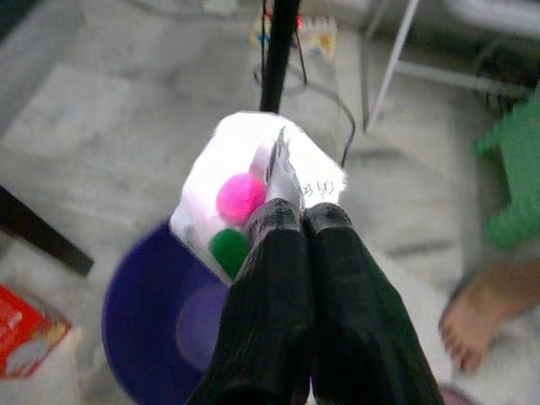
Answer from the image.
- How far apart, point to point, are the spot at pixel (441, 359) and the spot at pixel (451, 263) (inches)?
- 8.6 in
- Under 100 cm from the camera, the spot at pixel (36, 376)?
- yes
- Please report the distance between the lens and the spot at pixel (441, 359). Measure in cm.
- 69.2 cm
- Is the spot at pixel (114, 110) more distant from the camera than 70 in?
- no
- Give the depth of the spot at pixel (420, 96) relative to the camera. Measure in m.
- 1.010 m
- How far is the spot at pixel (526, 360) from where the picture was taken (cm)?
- 71.1 cm
